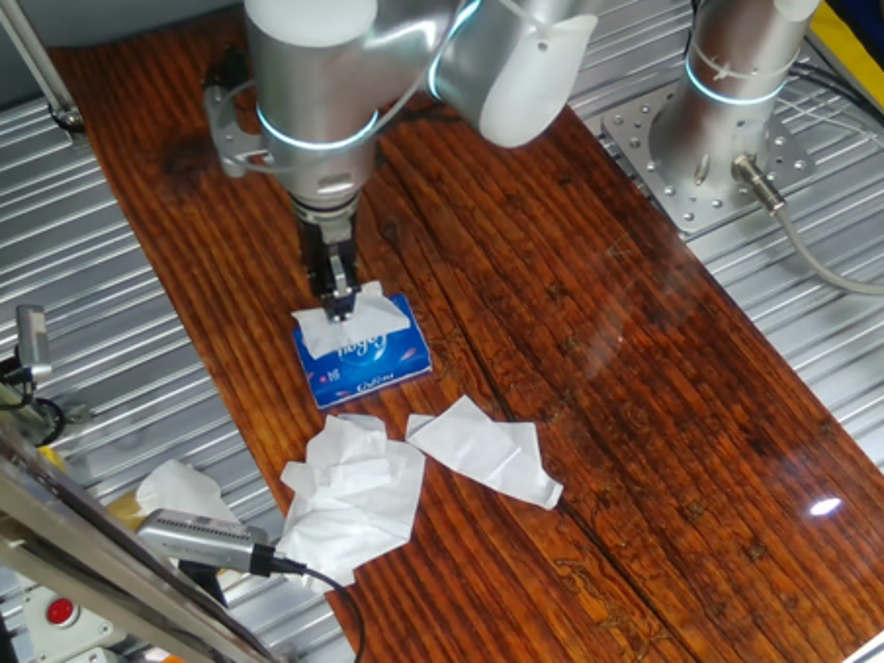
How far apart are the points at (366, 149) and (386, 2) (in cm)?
14.8
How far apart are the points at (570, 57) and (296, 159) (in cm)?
24.7
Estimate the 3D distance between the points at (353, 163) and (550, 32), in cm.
21.2
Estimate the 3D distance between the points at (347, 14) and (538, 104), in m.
0.163
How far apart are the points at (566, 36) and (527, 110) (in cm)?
6.3
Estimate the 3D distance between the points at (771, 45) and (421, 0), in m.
0.475
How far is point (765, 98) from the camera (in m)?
1.080
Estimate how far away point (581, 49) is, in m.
0.709
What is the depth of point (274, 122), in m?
0.734
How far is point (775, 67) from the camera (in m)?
1.032
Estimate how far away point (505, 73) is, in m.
0.689
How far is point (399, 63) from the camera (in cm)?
71.0
